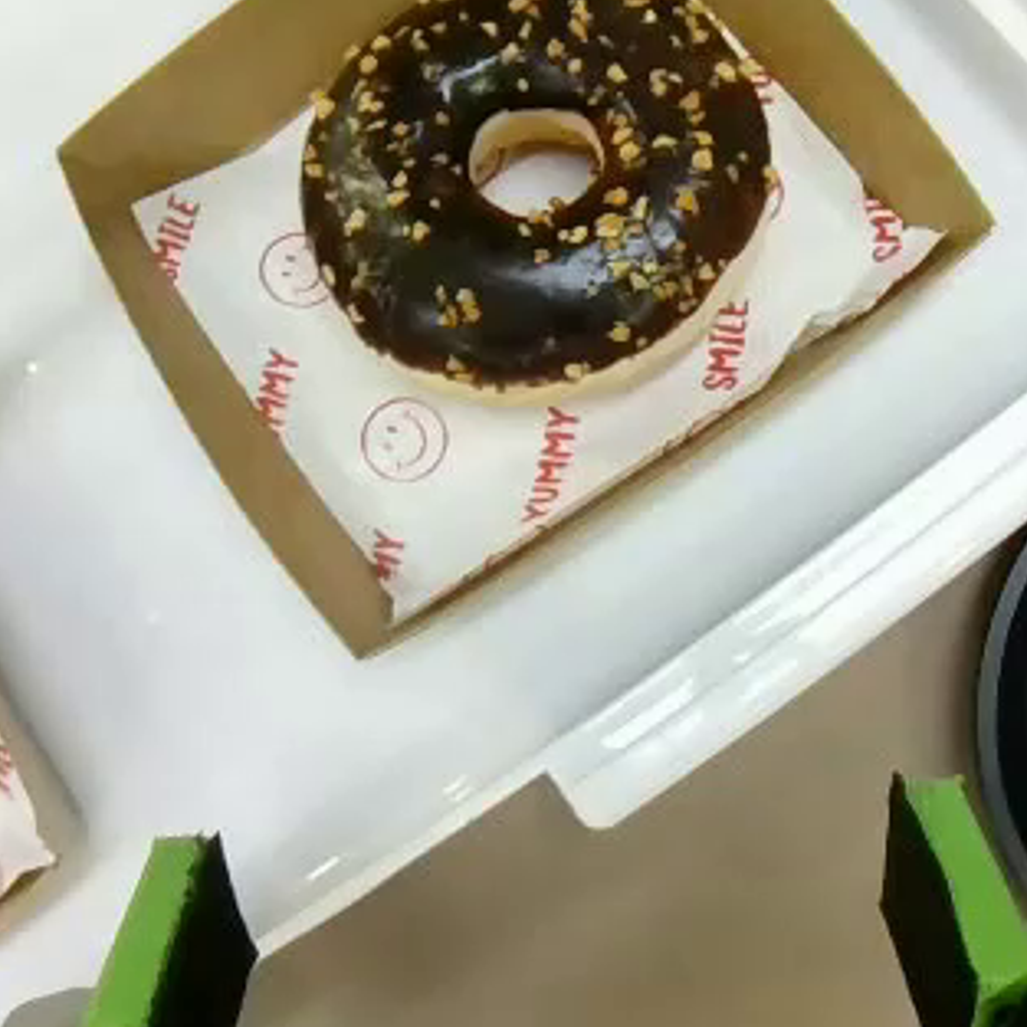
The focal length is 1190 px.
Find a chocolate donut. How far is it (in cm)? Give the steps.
Position in the image: (588, 57)
Edges: (305, 227), (765, 131)
Size in pixels = √((765 − 305)² + (227 − 131)²) = 470 px
Physical size ≈ 9.0 cm
Distance = focal length × physical size / size in pixels = 1190 × 9.0 / 470 = 22.8 cm
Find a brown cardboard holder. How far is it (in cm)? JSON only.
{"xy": [214, 100], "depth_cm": 24.4}
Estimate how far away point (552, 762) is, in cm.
21.4
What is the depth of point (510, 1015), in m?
0.233
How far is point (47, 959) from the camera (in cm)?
24.5
